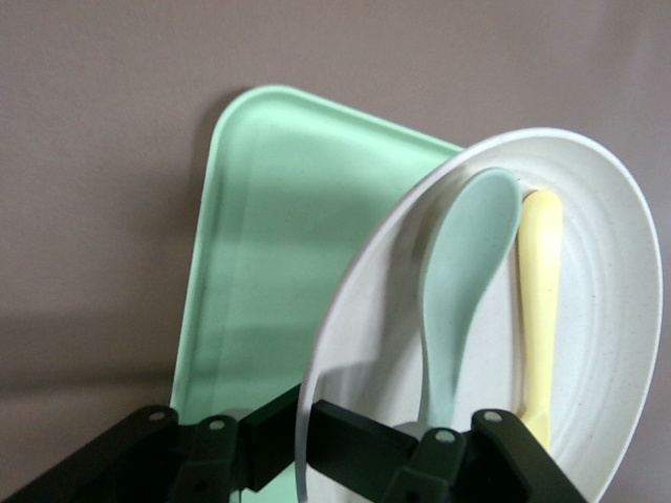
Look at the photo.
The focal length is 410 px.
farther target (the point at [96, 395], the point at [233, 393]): the point at [233, 393]
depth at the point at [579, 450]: 208 millimetres
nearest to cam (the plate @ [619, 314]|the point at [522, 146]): the point at [522, 146]
